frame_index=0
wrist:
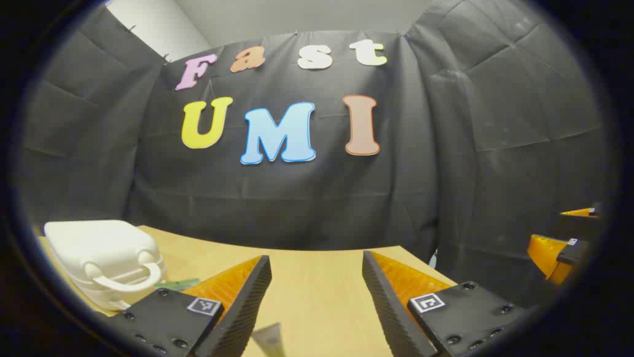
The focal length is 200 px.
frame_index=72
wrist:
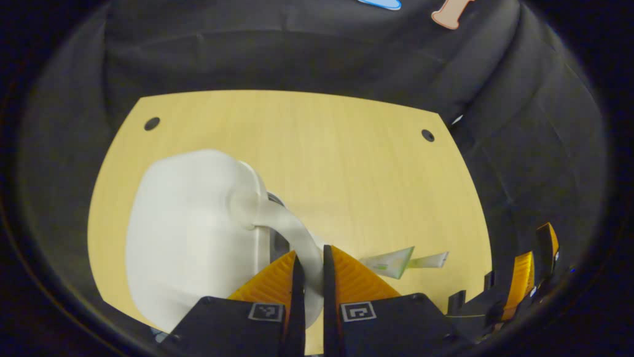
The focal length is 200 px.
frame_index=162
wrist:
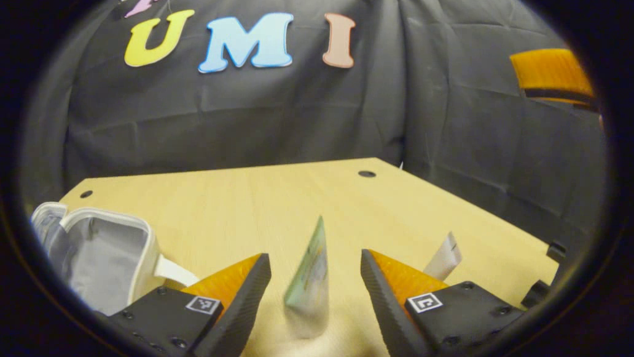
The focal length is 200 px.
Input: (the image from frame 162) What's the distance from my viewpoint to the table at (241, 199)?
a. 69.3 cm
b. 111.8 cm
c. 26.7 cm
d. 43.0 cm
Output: d
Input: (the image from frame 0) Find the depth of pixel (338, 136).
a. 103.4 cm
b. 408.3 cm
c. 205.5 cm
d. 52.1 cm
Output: a
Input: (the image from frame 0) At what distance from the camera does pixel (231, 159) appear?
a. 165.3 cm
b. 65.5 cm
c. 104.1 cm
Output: c
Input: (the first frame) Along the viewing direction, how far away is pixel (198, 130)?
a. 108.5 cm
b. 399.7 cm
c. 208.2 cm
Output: a
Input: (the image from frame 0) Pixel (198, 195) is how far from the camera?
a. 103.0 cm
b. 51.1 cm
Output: a
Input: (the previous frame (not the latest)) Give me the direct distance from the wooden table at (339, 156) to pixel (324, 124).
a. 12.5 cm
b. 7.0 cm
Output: a
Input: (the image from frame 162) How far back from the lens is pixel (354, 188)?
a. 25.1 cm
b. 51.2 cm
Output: b
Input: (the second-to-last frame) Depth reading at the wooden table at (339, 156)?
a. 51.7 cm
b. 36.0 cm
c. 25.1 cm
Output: a
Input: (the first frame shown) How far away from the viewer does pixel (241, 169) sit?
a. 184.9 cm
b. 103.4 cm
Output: b
